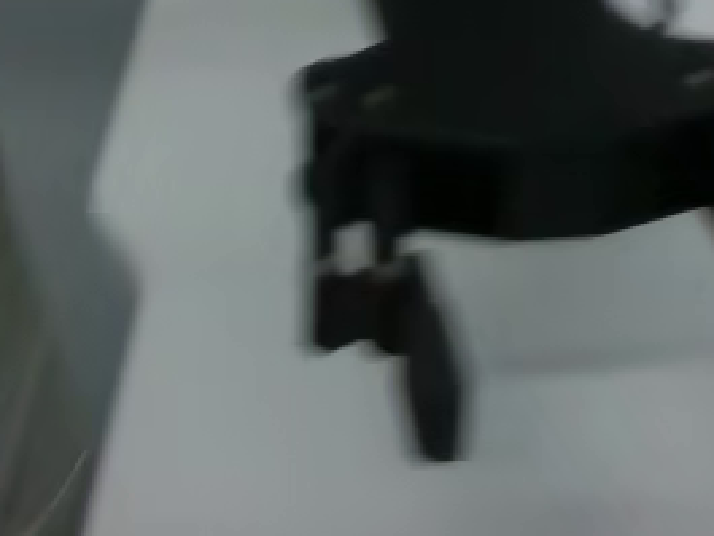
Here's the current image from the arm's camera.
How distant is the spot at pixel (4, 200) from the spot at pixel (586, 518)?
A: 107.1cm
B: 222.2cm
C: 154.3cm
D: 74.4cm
C: 154.3cm
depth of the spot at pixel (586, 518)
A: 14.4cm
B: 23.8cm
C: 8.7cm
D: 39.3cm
D: 39.3cm
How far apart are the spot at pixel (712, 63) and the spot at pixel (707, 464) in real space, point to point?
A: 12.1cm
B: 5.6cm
A: 12.1cm
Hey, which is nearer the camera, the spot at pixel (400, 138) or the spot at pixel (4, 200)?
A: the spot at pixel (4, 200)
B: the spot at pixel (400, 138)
B: the spot at pixel (400, 138)
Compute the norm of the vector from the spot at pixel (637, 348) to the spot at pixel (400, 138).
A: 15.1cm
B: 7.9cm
A: 15.1cm
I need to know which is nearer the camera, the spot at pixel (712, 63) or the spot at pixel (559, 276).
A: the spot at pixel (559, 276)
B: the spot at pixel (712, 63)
B: the spot at pixel (712, 63)
